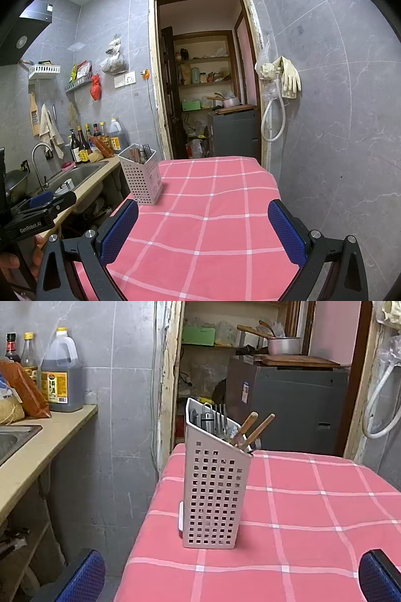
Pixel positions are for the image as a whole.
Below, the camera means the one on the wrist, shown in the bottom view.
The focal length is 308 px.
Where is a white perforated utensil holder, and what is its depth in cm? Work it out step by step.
Location: (212, 491)
Opposite edges: (185, 473), (247, 476)
Size in the image = √((247 - 185)² + (476 - 473)²) = 62 px
True size ≈ 7.1 cm
Distance from the camera = focal length × true size / size in the image = 308 × 7.1 / 62 = 35.3 cm
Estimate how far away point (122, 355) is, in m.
0.861
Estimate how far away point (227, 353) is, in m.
2.129
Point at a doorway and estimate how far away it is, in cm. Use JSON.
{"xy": [283, 316], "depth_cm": 209.5}
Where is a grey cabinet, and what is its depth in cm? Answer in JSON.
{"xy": [287, 401], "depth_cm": 139.7}
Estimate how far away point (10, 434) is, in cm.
63.1
